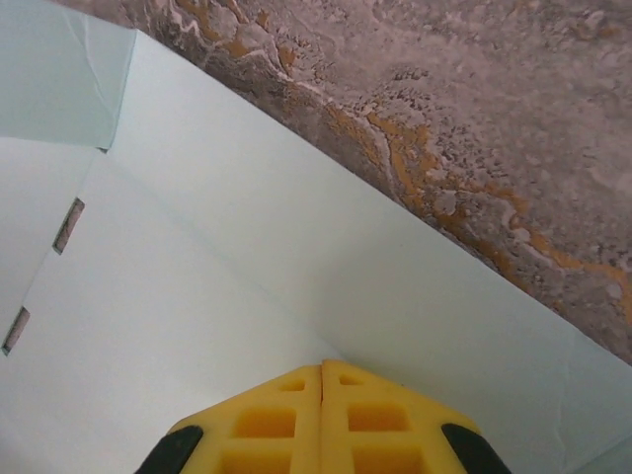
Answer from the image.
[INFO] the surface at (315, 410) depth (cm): 6.9
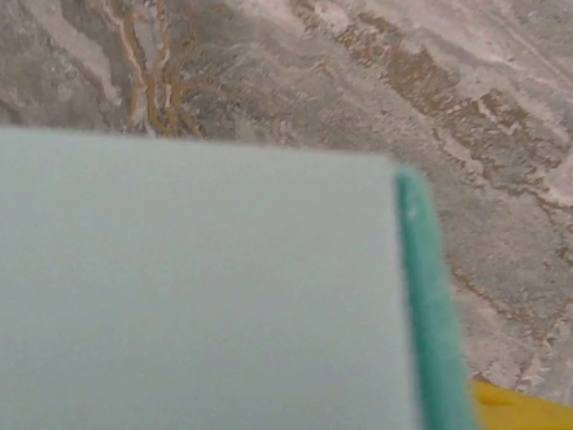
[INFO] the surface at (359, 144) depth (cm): 22.1
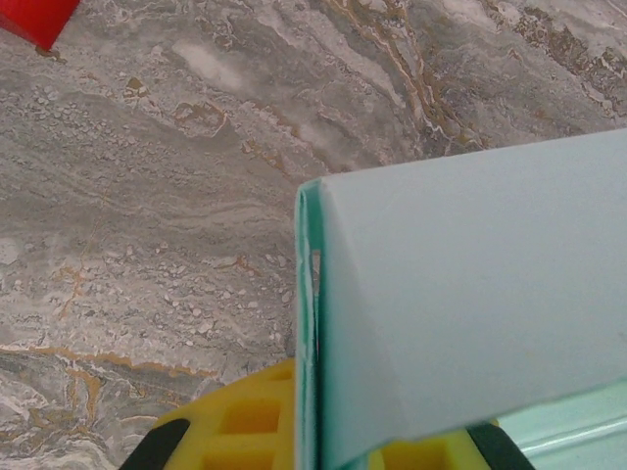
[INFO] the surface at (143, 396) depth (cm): 15.9
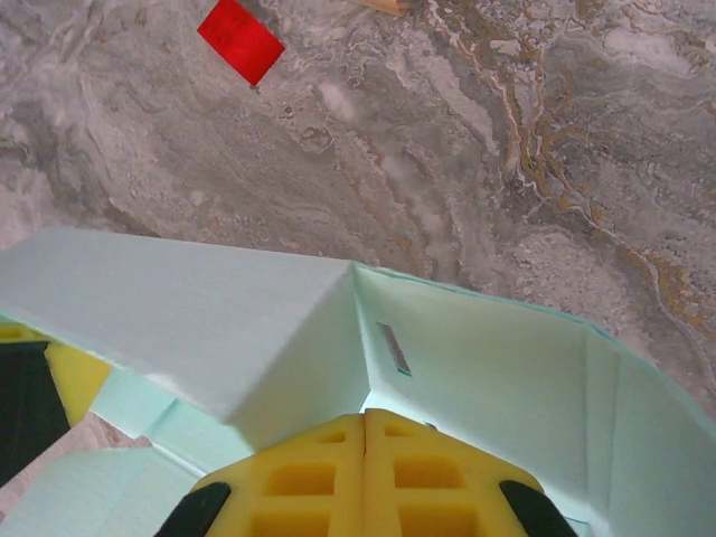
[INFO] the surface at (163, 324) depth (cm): 9.0
